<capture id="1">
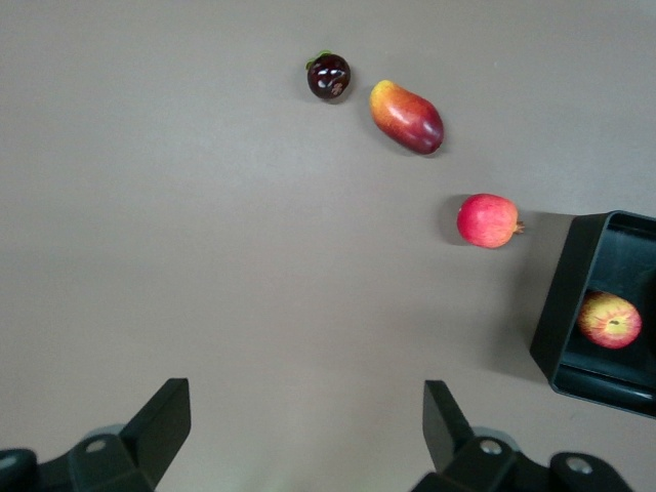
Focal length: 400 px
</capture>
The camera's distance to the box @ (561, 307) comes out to 53.3 cm.
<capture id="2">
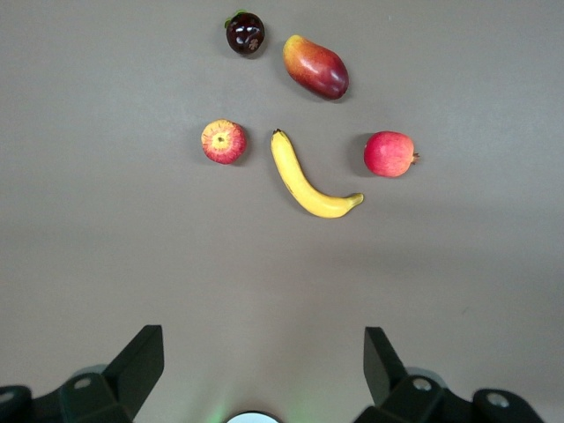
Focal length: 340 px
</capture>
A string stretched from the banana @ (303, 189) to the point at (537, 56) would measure 43.8 cm.
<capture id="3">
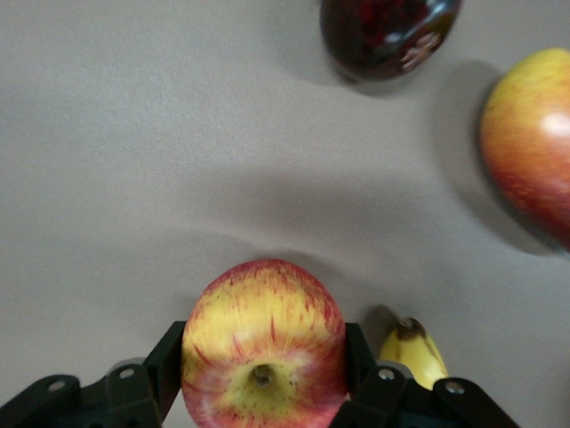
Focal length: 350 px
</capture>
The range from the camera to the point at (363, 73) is 15.9 cm.
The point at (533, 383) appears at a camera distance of 21.7 cm.
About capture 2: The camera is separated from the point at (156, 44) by 57.3 cm.
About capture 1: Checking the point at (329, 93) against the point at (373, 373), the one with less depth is the point at (329, 93).
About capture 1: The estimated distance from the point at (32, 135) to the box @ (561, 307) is 85.6 cm.
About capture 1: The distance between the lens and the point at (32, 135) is 65.1 cm.
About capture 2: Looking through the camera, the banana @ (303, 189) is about 57.7 cm away.
